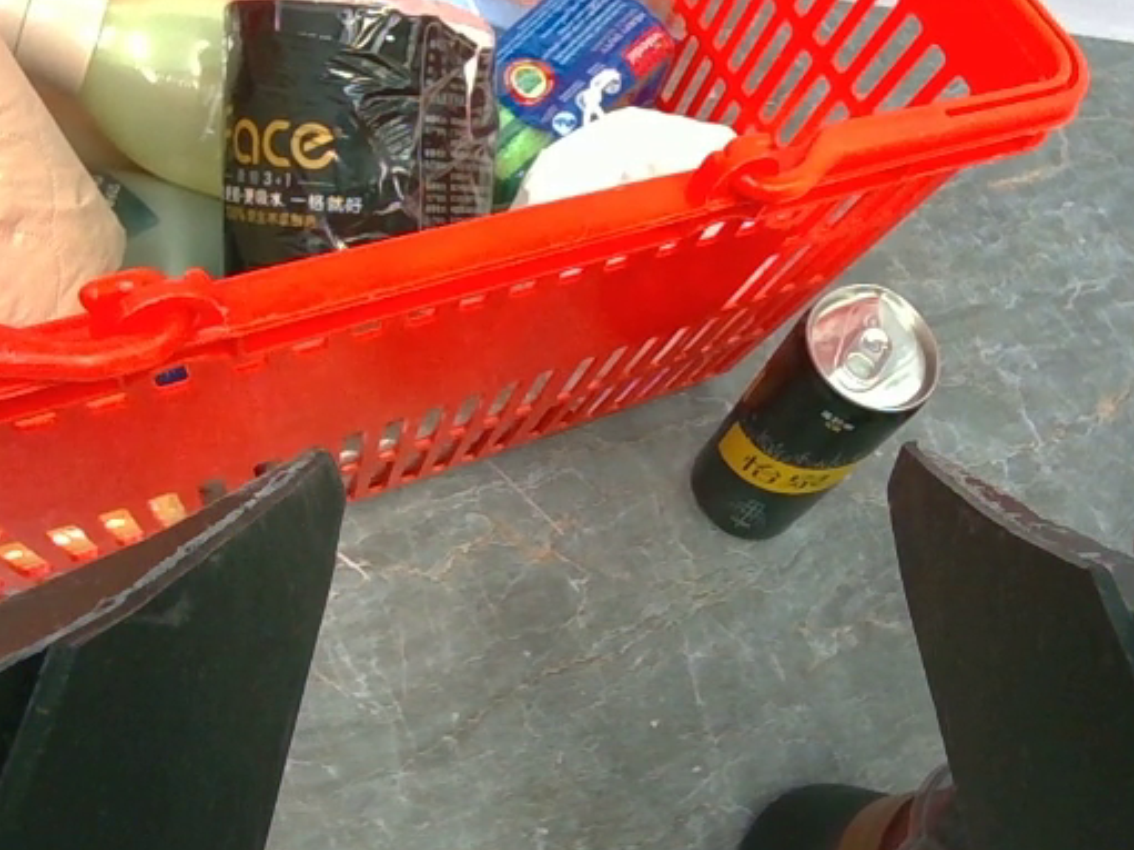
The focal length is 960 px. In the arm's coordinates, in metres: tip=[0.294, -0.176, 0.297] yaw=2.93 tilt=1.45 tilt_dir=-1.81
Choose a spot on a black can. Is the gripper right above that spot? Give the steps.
Black can: at (844, 382)
Going straight down, the gripper lands at: (428, 772)
Offset right in the picture ≈ 0.122 m
Offset up in the picture ≈ 0.114 m
Picture right, in the arm's axes = (cos(yaw), sin(yaw)) = (cos(2.93), sin(2.93)) = (-0.978, 0.210)
Picture up, in the arm's axes = (-sin(yaw), cos(yaw)) = (-0.210, -0.978)
Move = offset right × picture right + offset up × picture up = 0.122 × (-0.978, 0.210) + 0.114 × (-0.210, -0.978) = (-0.143, -0.086) m
Target = tip + move = (0.294, -0.176) + (-0.143, -0.086) = (0.151, -0.262) m
Length of the move = √((-0.143)² + (-0.086)²) = 0.167 m
Lined up (within 0.02 m)? 0.167 ≥ 0.02, so no
